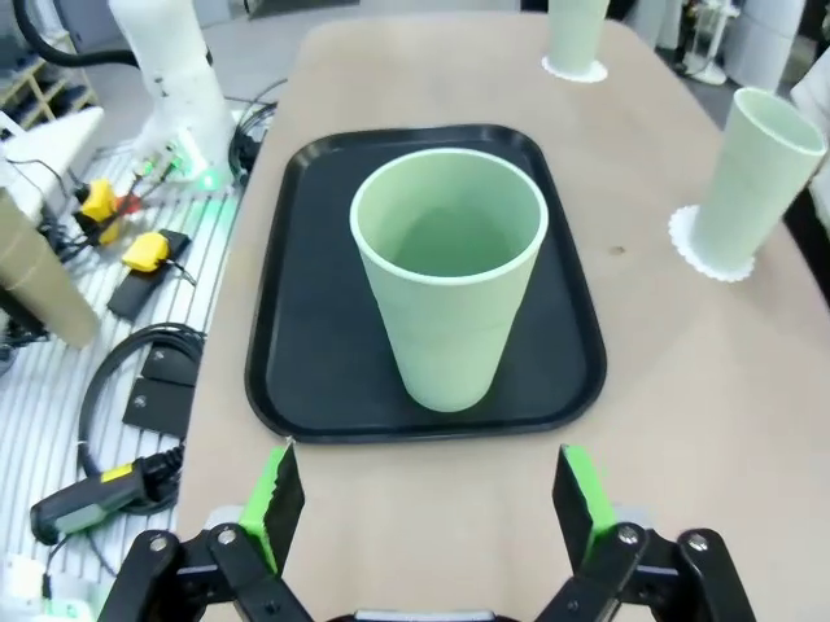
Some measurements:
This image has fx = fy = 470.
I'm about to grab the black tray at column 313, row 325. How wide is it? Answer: 10.3 inches.
